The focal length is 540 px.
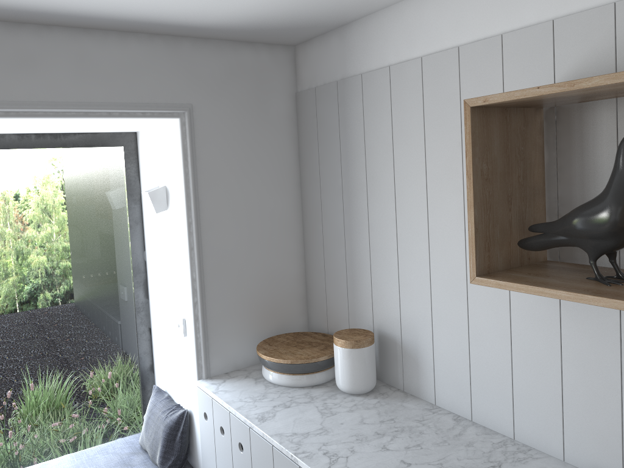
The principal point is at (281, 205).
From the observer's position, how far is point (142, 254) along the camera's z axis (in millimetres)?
2689

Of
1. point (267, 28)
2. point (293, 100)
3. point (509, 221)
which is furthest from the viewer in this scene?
point (293, 100)

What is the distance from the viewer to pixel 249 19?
1.97m

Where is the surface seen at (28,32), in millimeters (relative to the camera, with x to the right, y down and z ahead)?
(-875, -596, 1861)

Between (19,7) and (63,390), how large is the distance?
1713mm

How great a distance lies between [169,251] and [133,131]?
0.64m

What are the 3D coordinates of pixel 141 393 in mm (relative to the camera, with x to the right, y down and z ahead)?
(-697, 946, 2707)

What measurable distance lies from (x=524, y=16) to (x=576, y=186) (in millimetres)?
488

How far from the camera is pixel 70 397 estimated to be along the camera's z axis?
2532mm

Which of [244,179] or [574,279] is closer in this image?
[574,279]

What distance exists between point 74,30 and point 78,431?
71.8 inches

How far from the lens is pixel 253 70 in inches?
91.6

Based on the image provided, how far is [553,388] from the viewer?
1486 mm

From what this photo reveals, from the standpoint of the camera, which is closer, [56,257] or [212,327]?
[212,327]

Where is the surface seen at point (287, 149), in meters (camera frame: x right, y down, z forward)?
(0.03, -0.25, 2.43)

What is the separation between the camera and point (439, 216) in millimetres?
1782

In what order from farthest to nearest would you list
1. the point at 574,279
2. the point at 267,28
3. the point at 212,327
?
the point at 212,327 → the point at 267,28 → the point at 574,279

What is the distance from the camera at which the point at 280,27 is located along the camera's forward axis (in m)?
2.10

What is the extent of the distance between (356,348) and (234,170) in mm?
885

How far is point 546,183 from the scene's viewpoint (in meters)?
1.45

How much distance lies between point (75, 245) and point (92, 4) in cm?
123

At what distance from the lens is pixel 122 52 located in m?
2.03

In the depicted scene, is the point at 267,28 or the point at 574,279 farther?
the point at 267,28
